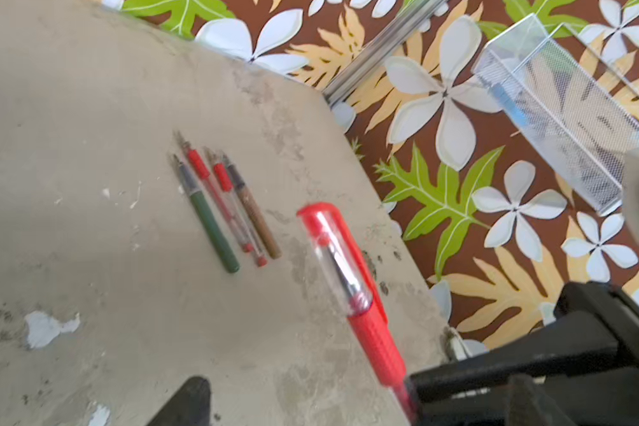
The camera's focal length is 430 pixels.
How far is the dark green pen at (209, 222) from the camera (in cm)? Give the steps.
Real span ≈ 12.6 cm
Edges: (175, 155), (235, 272)
Span in the image = √((235 − 175)² + (272 − 155)²) = 131 px
Distance from the camera = focal length × real span ÷ span in the image = 430 × 12.6 ÷ 131 = 41.4 cm
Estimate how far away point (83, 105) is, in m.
0.37
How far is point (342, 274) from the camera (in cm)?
12.6
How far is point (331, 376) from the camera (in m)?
0.41
